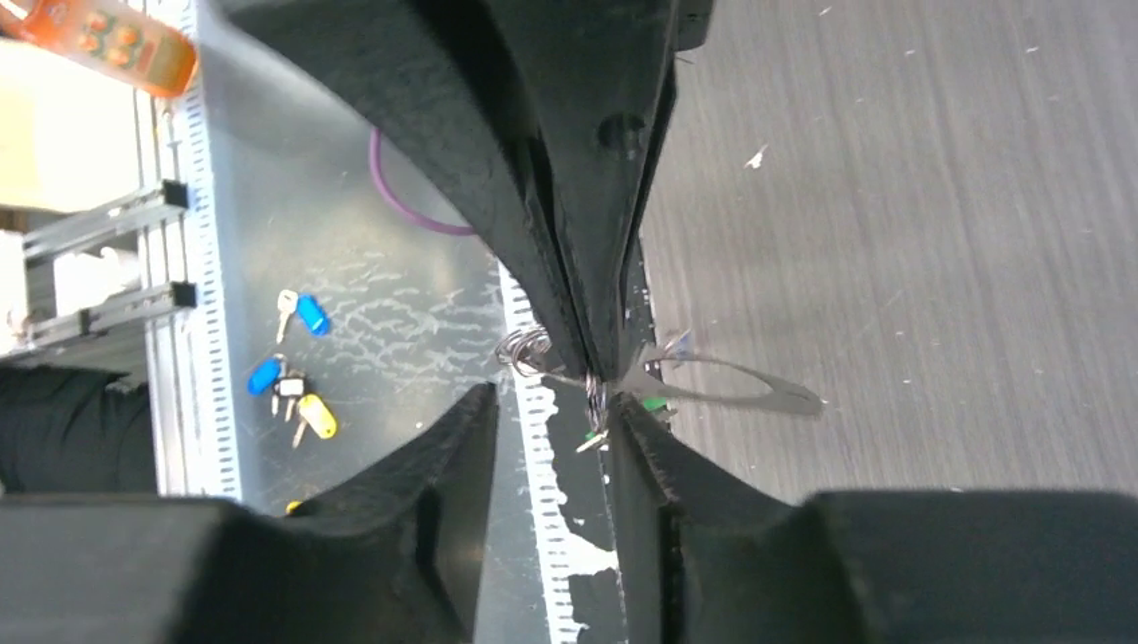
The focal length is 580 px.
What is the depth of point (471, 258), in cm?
53.2
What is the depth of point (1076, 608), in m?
0.031
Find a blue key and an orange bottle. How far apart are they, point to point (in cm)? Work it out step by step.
Blue key: pixel (310, 314), depth: about 58.4 cm
Orange bottle: pixel (97, 32), depth: about 55.5 cm
Difference across the image: about 33.5 cm
Depth difference = 58.4 - 55.5 = 2.9 cm
Distance = sqrt(difference across the image^2 + depth difference^2) = sqrt(33.5^2 + 2.9^2) = 33.6 cm
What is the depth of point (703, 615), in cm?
6.1
